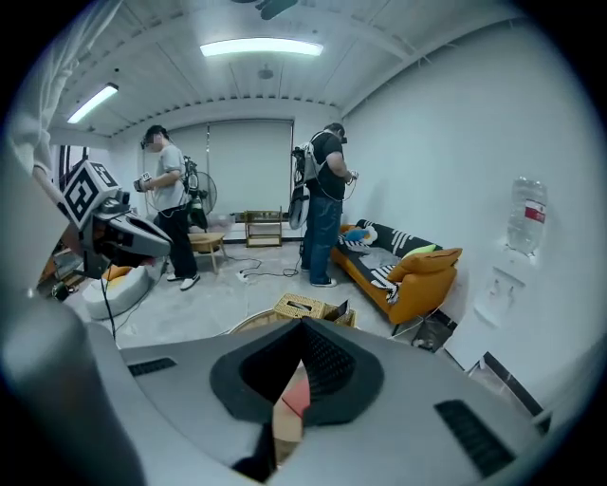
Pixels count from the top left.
more distant of the spot at 367,195 / the spot at 415,176: The spot at 367,195
the spot at 234,175–the spot at 266,223 distance: 123 cm
sensor-to-spot at 241,143 distance: 247 cm
